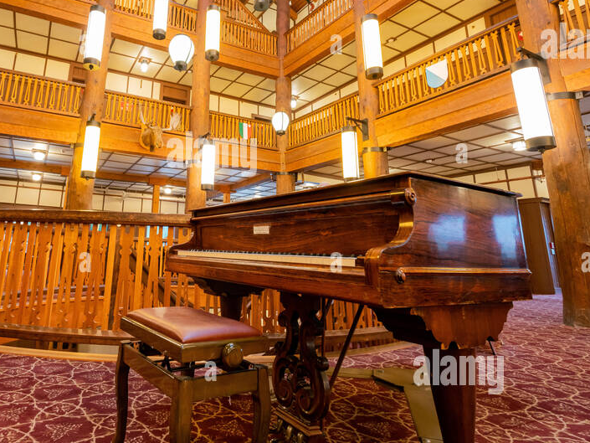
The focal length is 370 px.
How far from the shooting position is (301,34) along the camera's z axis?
993 cm

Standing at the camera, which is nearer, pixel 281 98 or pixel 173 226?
pixel 173 226

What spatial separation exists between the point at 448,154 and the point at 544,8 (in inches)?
173

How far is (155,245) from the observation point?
3.15 metres

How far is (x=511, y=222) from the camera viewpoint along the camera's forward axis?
6.03 ft

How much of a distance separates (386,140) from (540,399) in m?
5.77

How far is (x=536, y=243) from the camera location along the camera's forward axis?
1046 cm

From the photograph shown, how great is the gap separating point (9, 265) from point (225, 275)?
7.82ft

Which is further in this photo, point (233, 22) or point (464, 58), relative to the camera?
point (233, 22)

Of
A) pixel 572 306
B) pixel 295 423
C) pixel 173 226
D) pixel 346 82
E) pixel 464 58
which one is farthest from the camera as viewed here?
pixel 346 82

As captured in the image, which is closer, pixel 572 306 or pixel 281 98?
pixel 572 306

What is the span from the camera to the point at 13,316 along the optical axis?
2.87 m

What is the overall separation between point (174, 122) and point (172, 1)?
12.0 ft

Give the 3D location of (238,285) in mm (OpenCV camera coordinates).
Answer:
(-393, 398, 2329)

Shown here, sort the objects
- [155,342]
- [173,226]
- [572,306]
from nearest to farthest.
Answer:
[155,342] < [173,226] < [572,306]

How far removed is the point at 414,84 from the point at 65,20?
744 cm

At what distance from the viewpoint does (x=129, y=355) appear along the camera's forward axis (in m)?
1.42

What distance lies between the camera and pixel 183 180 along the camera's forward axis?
1107 centimetres

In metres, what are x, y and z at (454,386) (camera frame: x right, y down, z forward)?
(0.48, 0.53, 1.41)

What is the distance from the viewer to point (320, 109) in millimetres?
9167

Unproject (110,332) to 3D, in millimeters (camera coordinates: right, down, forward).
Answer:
(-1558, 921, 2842)

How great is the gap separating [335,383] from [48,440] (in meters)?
1.89

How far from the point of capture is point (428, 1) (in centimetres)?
915
